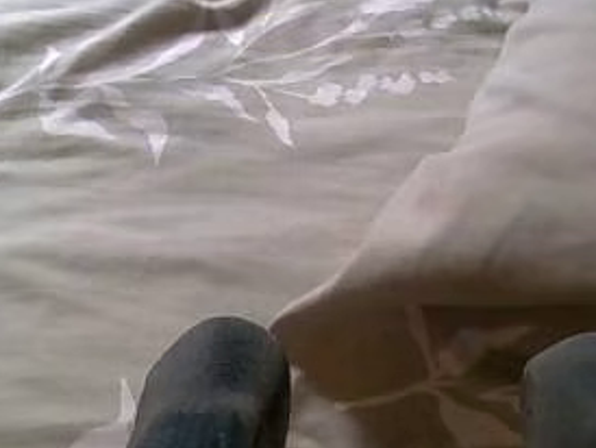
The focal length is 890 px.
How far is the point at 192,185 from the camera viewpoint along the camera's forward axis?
13.72 inches

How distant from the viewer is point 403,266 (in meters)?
0.247

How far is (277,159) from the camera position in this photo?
0.353 m

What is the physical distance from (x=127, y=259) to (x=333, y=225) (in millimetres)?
79

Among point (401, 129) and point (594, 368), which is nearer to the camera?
point (594, 368)

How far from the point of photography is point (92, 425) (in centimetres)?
29.3

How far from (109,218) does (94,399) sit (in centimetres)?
7.6

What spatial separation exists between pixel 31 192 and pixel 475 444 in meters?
0.202

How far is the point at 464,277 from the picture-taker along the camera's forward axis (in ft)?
0.793

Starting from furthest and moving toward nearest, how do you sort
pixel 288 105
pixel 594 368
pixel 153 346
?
pixel 288 105 → pixel 153 346 → pixel 594 368

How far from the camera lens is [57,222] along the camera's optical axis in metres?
0.344

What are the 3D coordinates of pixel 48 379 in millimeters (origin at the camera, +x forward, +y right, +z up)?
(305, -88, -55)

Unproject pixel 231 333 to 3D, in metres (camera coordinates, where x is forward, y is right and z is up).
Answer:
(0.097, -0.007, -0.012)

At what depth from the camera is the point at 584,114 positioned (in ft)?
0.752

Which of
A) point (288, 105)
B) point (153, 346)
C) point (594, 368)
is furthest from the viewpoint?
point (288, 105)

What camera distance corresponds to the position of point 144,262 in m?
0.329

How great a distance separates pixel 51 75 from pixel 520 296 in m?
0.242

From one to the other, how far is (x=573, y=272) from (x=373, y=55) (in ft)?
0.597

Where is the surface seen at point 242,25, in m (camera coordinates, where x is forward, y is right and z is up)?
(0.400, -0.025, 0.087)

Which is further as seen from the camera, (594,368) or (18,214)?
(18,214)

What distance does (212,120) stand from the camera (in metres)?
0.368
